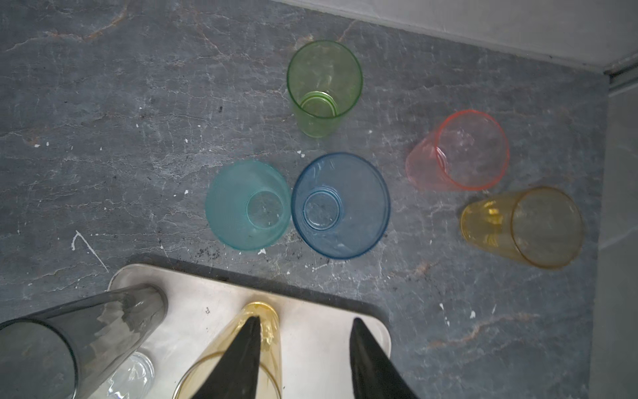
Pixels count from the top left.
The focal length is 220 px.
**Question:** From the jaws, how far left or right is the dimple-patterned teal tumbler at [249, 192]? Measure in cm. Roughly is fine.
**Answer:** left by 5

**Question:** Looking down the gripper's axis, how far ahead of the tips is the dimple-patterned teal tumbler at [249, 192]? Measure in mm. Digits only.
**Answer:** 129

